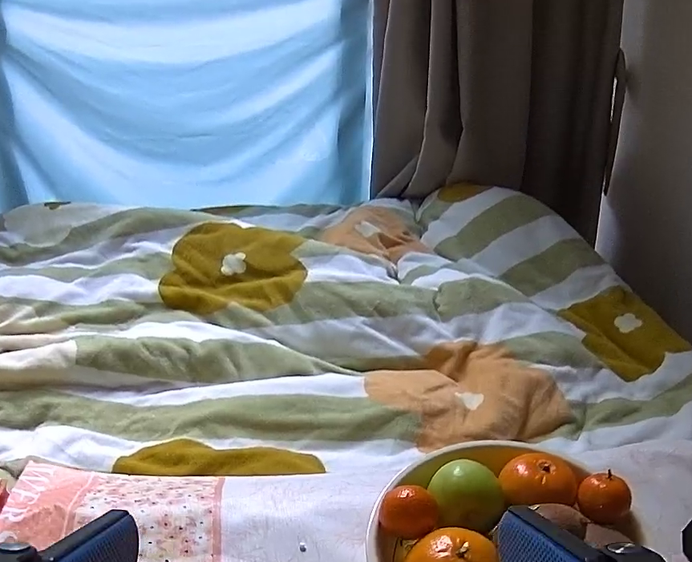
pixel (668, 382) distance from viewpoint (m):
0.813
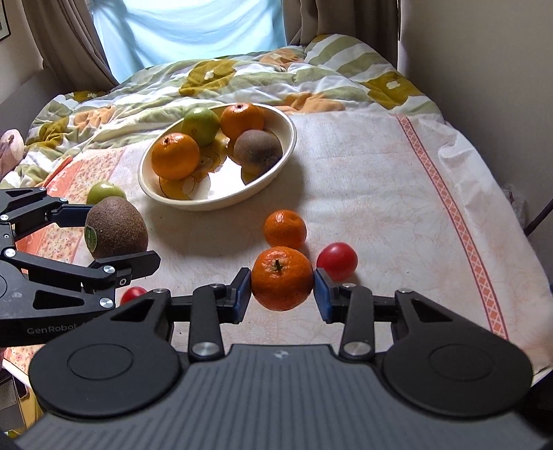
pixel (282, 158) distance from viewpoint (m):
0.261
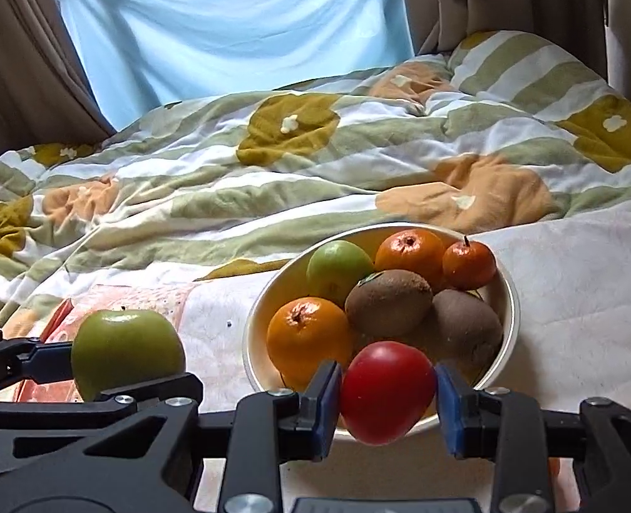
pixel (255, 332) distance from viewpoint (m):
0.348
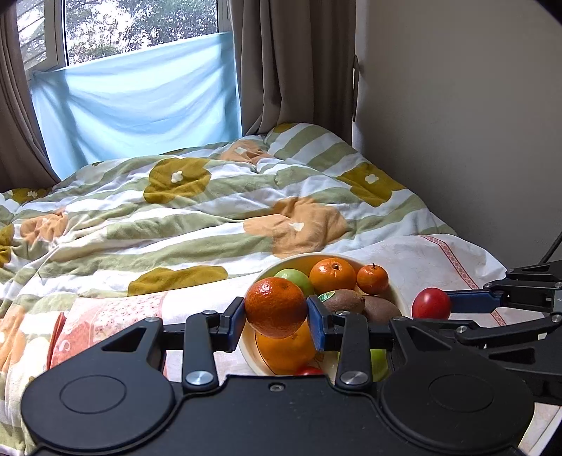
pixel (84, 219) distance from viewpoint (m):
0.740
